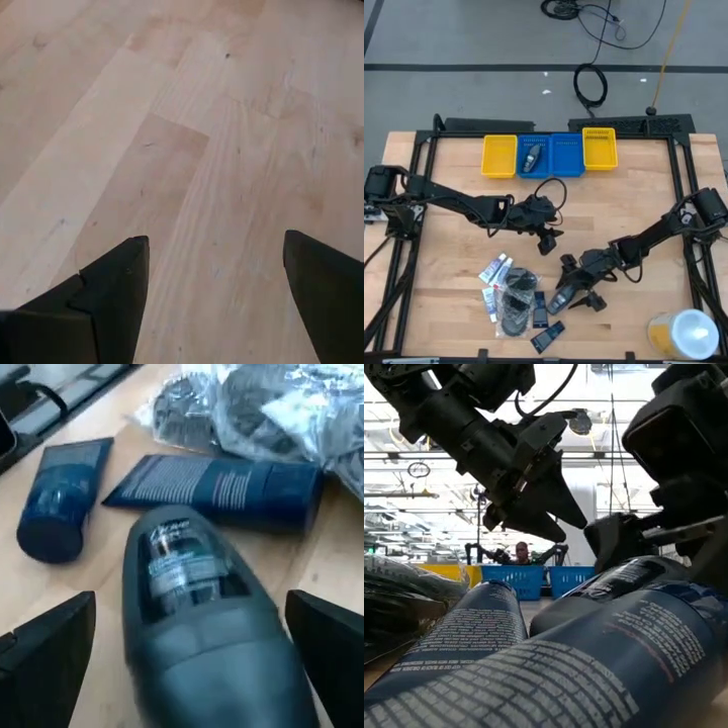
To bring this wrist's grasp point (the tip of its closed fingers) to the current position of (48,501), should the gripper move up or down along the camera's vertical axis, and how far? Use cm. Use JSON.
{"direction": "up", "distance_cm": 3.8}

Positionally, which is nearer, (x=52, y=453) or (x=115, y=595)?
(x=115, y=595)

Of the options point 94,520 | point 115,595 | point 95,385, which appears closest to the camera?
point 115,595

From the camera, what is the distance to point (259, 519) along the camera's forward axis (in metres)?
0.137

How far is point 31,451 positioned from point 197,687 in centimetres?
19.6

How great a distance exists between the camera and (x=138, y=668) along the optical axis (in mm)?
87

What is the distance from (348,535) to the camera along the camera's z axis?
150mm

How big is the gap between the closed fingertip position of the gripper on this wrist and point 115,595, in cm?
4.3

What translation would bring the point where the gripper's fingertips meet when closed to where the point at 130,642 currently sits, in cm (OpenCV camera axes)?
(-1.7, 0.9, -1.6)

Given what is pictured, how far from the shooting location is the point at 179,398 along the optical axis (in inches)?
7.56

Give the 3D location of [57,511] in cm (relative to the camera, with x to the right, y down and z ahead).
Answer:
(-5.3, -1.5, 13.4)

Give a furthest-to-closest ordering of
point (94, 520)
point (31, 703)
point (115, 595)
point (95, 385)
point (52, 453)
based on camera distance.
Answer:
point (95, 385) → point (52, 453) → point (94, 520) → point (115, 595) → point (31, 703)

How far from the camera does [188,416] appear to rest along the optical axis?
0.608ft

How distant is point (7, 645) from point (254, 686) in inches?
2.17

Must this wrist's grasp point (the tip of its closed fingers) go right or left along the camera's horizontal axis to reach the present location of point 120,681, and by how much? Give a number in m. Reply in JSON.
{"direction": "left", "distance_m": 0.025}

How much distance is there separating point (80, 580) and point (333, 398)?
14.5 centimetres

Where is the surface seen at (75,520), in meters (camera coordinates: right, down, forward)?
(-0.046, -0.011, 0.137)

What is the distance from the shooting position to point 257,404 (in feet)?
0.514

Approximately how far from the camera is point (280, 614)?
0.128m

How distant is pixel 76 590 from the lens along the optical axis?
0.466ft

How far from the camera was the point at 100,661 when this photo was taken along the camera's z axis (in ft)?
0.400

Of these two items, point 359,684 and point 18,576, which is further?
point 18,576

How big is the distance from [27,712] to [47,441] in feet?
0.654

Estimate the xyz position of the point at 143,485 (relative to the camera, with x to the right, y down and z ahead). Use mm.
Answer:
(-20, -31, 168)

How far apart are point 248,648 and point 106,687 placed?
0.062m

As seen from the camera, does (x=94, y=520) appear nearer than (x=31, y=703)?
No

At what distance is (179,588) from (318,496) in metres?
0.081
